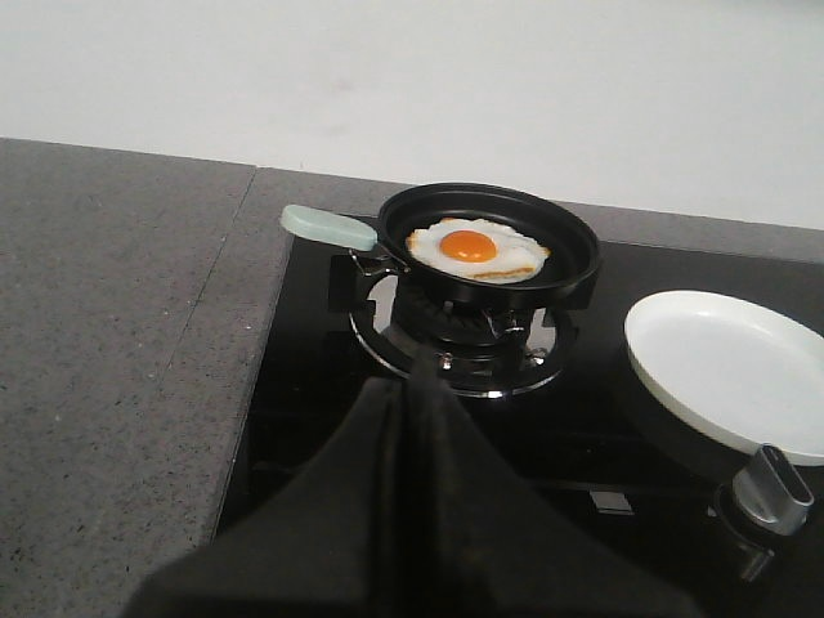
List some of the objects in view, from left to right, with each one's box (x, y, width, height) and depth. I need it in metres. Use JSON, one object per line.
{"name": "black gas stove", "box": [218, 239, 606, 378], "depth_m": 0.421}
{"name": "black frying pan", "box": [282, 183, 318, 127], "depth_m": 0.423}
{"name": "fried egg", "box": [407, 218, 143, 65], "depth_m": 0.457}
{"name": "white plate", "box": [624, 291, 200, 175], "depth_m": 0.494}

